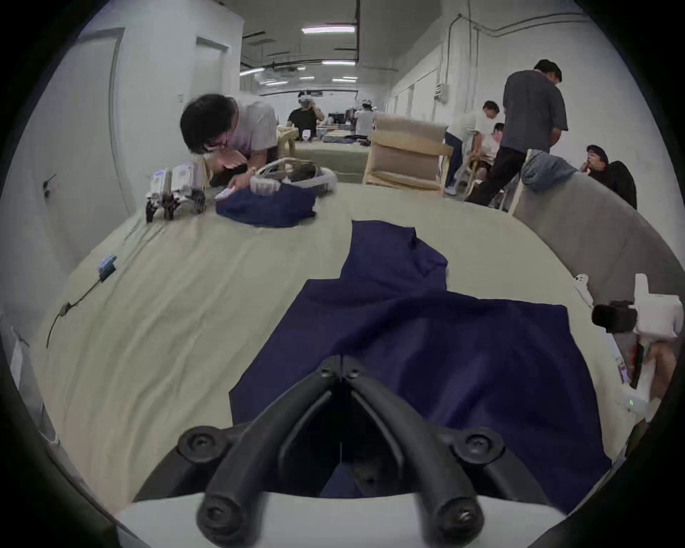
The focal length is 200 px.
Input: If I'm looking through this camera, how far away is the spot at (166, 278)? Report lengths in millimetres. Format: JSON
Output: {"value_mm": 320}
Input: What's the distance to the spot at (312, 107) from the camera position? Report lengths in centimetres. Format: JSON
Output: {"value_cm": 231.0}
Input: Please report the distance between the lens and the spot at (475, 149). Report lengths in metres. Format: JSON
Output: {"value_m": 1.967}
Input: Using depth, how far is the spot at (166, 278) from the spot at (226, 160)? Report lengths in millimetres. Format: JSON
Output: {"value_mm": 615}
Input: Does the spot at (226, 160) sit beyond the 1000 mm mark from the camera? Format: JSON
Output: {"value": false}
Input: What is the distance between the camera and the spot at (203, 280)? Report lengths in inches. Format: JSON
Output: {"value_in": 12.8}
